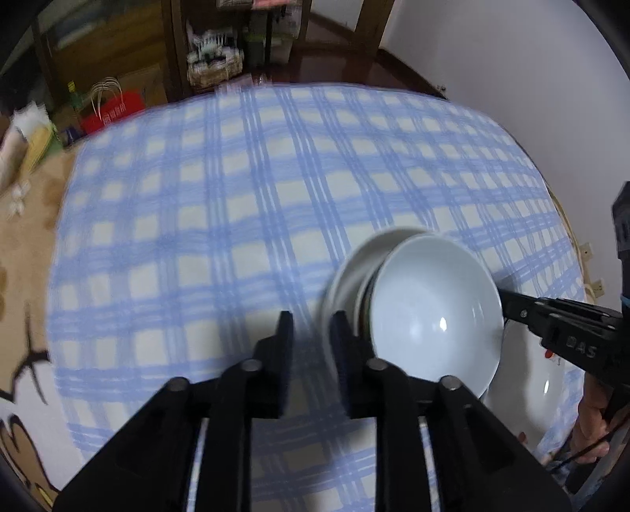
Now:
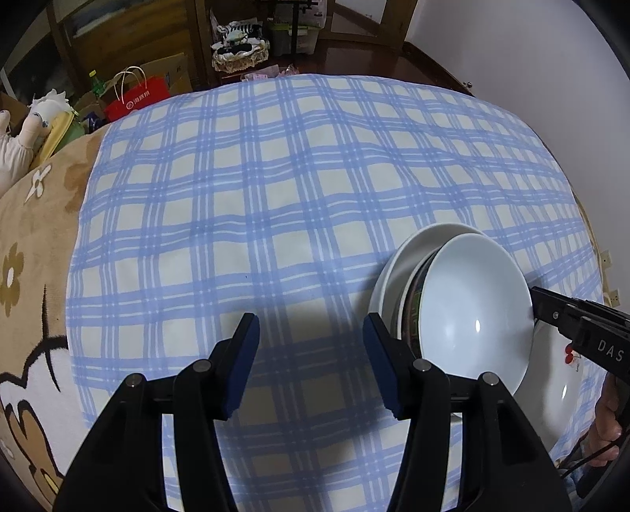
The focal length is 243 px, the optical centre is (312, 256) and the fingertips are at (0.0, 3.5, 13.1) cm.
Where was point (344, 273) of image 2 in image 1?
[301, 280]
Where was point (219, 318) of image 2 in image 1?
[184, 328]
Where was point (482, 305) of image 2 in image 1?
[448, 304]
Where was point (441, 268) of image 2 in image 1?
[397, 270]
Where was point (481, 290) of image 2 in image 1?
[446, 289]
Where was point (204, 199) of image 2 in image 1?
[170, 214]
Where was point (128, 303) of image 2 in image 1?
[103, 317]
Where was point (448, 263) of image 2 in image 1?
[406, 264]
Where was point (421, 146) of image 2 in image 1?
[382, 152]
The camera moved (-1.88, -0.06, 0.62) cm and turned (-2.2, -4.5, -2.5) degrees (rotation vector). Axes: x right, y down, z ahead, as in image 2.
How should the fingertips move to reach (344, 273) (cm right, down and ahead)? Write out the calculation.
Match in image 1: (301, 280)
Lens distortion: small
Without the rotation = (301, 280) rotated by (2.2, 4.5, 2.5) degrees = (319, 271)
Shift in x = 319 - 344 = -25 px
Pixels from centre = 319 - 312 = 7 px
Depth = (focal length * move right - pixels from centre * move ahead) / shift = (243 * (-1.88) - 7 * 0.62) / (-25) = (-456.84 - 4.34) / (-25) = -461.18 / (-25) = 18.4 cm
Right of the camera = (x - centre x) * depth / focal length = (344 - 312) * 18.4 / 243 = 2.4 cm
Down from the camera = (y - centre y) * depth / focal length = (273 - 256) * 18.4 / 243 = 1.3 cm
From the fingertips = (right, down, depth) - fingertips = (2.4, 1.3, 18.4) - (0.0, 3.5, 13.1) = (2.4, -2.2, 5.3) cm
Between the fingers? no
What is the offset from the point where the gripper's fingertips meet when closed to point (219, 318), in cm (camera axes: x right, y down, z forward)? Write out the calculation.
Match in image 1: (184, 328)
Lens distortion: too large to triangulate
Depth ≈ 16.6 cm
Right of the camera ≈ -6.9 cm
Down from the camera ≈ 4.5 cm
From the fingertips = (right, down, depth) - fingertips = (-6.9, 4.5, 16.6) - (0.0, 3.5, 13.1) = (-6.9, 1.0, 3.5) cm
Between the fingers? no
